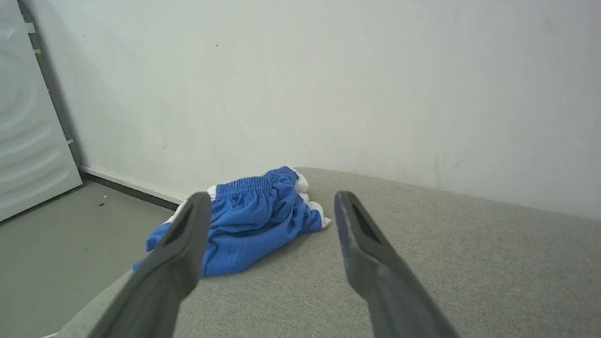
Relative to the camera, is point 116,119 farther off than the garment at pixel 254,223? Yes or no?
Yes.
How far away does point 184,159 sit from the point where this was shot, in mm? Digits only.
1032
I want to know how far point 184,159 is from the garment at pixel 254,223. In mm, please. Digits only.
771
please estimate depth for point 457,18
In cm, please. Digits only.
48.2
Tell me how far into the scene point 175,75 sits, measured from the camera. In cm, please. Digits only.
85.8
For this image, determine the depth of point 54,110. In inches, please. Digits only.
48.6
